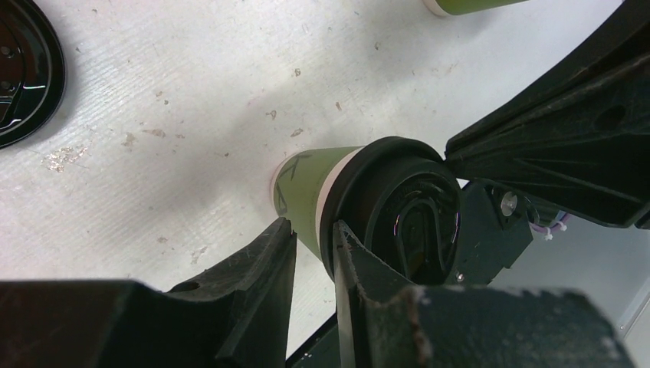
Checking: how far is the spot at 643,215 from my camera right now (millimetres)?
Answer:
130
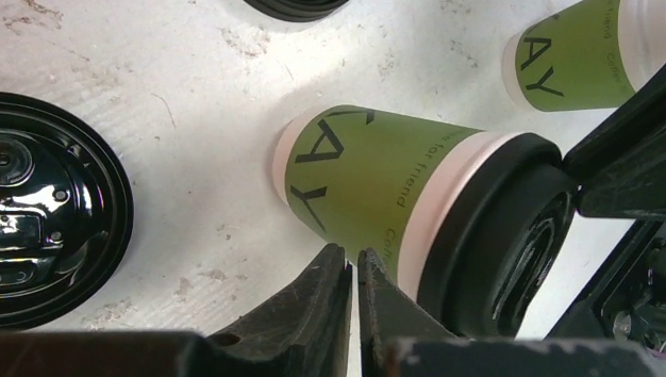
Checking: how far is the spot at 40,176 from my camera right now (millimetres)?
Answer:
199
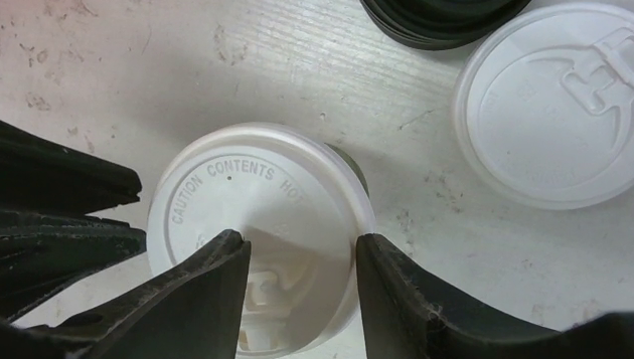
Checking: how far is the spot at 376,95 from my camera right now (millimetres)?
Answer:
251
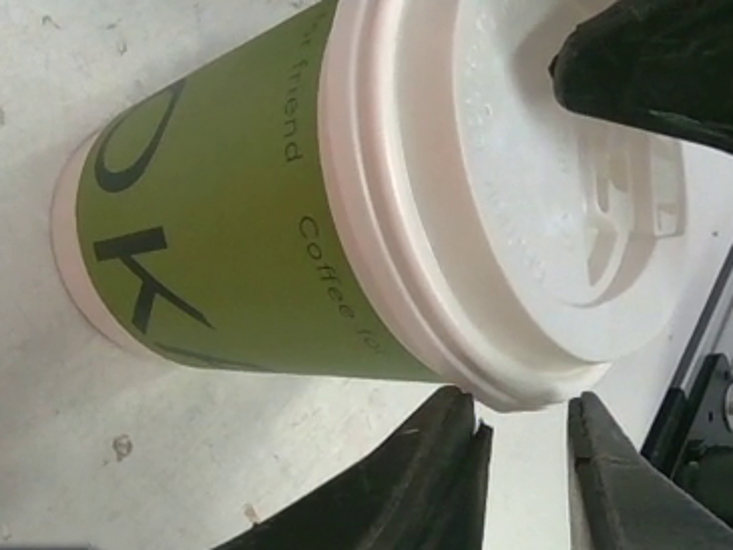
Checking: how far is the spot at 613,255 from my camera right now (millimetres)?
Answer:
153
